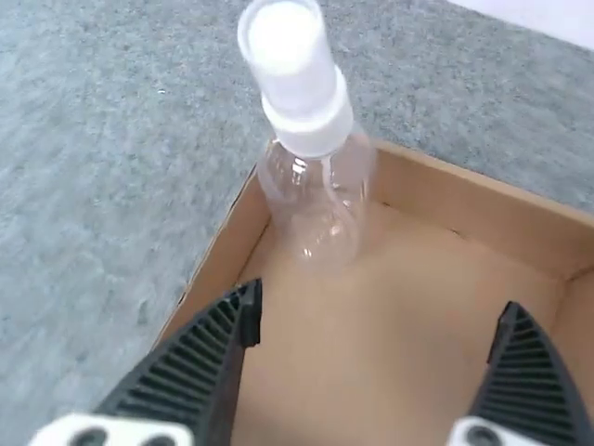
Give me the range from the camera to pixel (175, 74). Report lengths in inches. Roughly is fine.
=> The camera is 11 inches from pixel (175, 74).
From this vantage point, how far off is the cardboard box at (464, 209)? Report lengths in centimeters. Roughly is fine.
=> It's 20 centimeters away.
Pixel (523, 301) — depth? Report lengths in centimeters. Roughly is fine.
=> Looks like 20 centimeters.
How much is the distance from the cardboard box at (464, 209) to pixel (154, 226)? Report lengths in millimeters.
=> Close to 163 millimeters.
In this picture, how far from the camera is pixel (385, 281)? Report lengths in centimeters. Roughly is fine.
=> 21 centimeters from the camera.
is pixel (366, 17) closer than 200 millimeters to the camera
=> Nope
